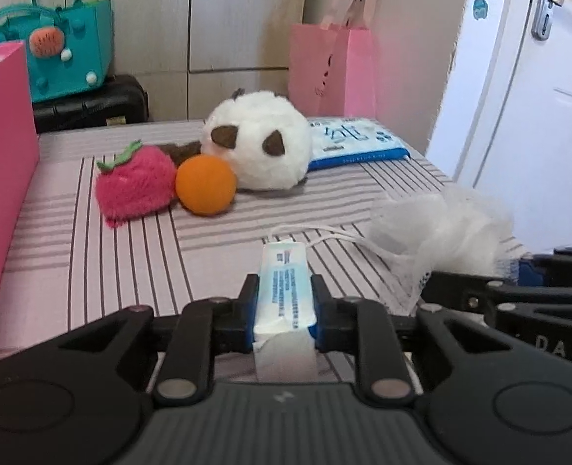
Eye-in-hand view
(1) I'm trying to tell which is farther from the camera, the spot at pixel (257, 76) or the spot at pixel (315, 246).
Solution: The spot at pixel (257, 76)
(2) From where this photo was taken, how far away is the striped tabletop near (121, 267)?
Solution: ~8.2in
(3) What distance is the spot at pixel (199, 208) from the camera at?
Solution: ~9.7in
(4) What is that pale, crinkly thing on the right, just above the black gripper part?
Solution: A translucent white plastic bag or wrapping
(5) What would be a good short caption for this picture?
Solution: Gripper over a striped tabletop with soft toys
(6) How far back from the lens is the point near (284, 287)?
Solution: ~5.0in
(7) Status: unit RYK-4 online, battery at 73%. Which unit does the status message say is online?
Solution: RYK-4
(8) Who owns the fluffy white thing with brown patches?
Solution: I can't tell who owns it from the photo.
